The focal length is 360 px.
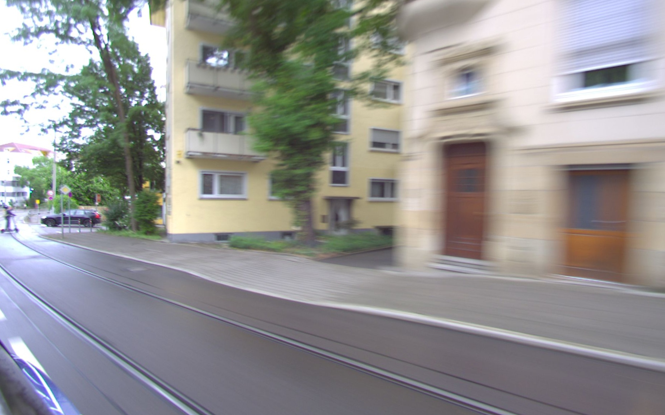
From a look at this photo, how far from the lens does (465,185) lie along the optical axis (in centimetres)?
827

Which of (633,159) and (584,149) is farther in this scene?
(584,149)

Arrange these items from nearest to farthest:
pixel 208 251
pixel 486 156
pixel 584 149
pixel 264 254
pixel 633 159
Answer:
pixel 633 159 < pixel 584 149 < pixel 486 156 < pixel 264 254 < pixel 208 251

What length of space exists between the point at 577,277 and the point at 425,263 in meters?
2.90

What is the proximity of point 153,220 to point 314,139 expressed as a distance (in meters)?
13.8

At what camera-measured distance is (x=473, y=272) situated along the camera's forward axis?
25.7 ft

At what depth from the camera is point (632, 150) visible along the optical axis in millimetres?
5883

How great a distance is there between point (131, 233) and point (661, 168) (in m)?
24.3

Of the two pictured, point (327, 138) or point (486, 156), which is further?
point (327, 138)

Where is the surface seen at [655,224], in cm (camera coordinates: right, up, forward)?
(513, -27, 574)

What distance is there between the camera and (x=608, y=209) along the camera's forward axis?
6451 mm

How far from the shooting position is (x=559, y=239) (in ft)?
22.5

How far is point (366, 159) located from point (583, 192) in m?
14.9

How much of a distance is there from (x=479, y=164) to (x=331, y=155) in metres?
5.07

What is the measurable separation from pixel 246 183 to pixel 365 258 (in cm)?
892

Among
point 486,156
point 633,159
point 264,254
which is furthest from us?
point 264,254

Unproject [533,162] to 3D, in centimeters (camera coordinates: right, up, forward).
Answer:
(382, 83, 685)

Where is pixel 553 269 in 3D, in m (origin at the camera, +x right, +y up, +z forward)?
(4.11, -1.12, 6.71)

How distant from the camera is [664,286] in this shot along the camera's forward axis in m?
5.68

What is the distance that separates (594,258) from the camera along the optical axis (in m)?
6.58

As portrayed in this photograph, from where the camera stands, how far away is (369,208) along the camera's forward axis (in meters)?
21.4

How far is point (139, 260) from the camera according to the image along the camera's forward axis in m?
12.1

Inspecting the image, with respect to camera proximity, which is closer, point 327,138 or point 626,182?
point 626,182
